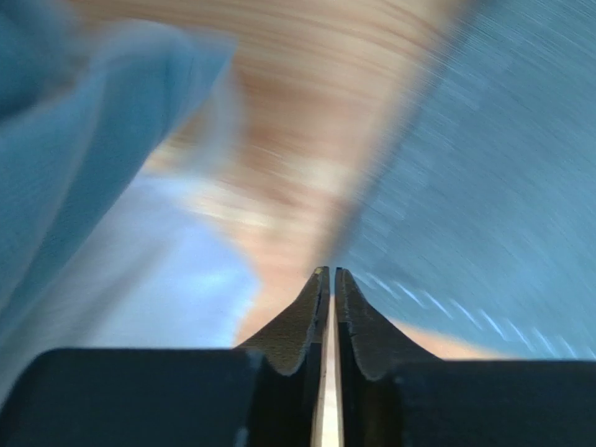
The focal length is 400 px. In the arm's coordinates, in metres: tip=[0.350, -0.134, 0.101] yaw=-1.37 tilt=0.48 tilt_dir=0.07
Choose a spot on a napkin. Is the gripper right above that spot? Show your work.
Napkin: at (537, 167)
Where the gripper would land: (323, 199)
Gap right in the picture ≈ 0.121 m
Gap up in the picture ≈ 0.018 m
Picture right, in the arm's axes = (cos(yaw), sin(yaw)) = (cos(-1.37), sin(-1.37)) = (0.199, -0.980)
Picture up, in the arm's axes = (-sin(yaw), cos(yaw)) = (0.980, 0.199)
Move = gap right × picture right + gap up × picture up = 0.121 × (0.199, -0.980) + 0.018 × (0.980, 0.199) = (0.042, -0.115) m
New position = tip + move = (0.350, -0.134) + (0.042, -0.115) = (0.392, -0.249) m
Length of the move = √(0.042² + (-0.115)²) = 0.122 m
Lined up (within 0.02 m)? 0.122 ≥ 0.02, so no
